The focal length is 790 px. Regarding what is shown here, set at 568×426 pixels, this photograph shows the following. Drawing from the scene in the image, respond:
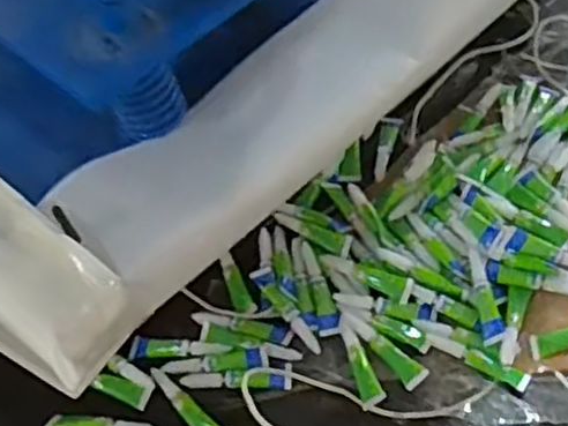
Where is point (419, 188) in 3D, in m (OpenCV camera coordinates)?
(0.115, -0.020, 0.663)

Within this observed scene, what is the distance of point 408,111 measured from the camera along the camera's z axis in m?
0.747

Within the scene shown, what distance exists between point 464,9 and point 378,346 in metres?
0.262

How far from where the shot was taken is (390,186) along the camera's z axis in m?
0.676

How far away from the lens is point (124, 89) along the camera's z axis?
0.499 m

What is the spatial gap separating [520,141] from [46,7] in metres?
0.393

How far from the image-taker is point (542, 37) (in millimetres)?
777

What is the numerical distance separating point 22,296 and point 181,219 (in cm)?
10.3

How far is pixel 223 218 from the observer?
1.692 ft

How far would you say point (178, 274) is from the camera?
1.673 feet

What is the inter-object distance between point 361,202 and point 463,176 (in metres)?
0.088

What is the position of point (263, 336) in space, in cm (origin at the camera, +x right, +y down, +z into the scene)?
(-1.5, 9.7, 61.8)

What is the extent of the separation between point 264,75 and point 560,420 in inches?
12.70

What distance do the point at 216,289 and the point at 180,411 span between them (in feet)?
0.357

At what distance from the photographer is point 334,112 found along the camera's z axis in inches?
21.52

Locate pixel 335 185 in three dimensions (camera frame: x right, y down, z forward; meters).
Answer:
(0.046, -0.023, 0.697)

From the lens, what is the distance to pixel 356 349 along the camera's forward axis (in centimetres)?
59.6

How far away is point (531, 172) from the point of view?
2.176ft
